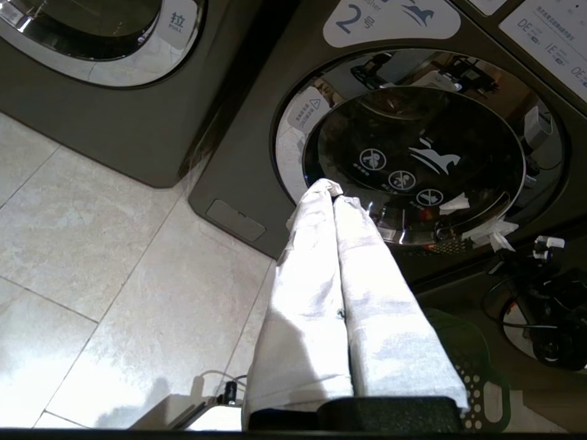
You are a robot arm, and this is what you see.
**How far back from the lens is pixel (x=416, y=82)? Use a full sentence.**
The camera sees pixel (x=416, y=82) at a depth of 634 millimeters.

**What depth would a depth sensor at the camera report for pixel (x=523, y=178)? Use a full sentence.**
The estimated depth of pixel (x=523, y=178) from the camera is 718 millimeters.

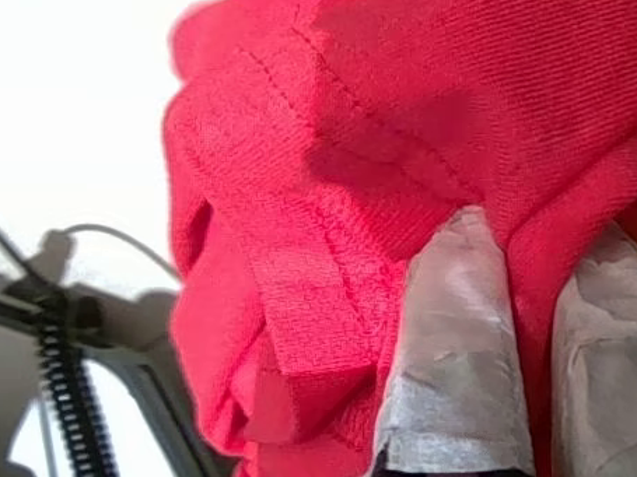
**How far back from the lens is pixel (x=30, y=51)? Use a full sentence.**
The camera sees pixel (x=30, y=51) at a depth of 843 millimeters.

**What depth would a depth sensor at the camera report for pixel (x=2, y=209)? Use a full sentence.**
The estimated depth of pixel (x=2, y=209) from the camera is 837 millimeters.

